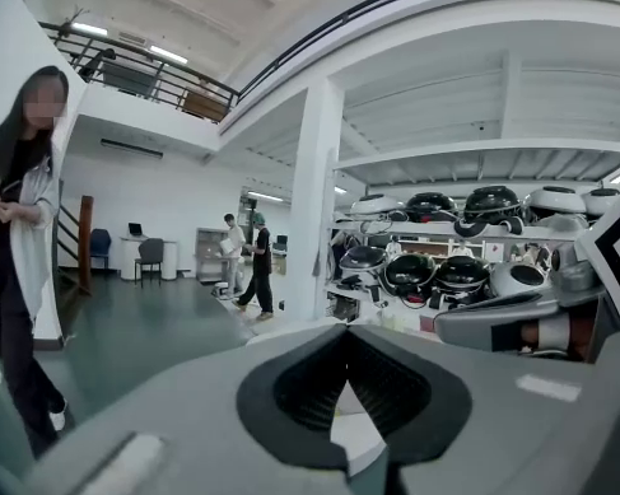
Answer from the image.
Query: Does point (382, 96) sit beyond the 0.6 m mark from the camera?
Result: yes
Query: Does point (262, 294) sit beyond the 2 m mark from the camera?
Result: yes
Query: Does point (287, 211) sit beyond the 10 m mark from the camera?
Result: no
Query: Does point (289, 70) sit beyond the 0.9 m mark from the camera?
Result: yes
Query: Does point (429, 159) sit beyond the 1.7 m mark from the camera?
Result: no
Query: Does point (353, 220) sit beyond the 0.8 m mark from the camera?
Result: yes
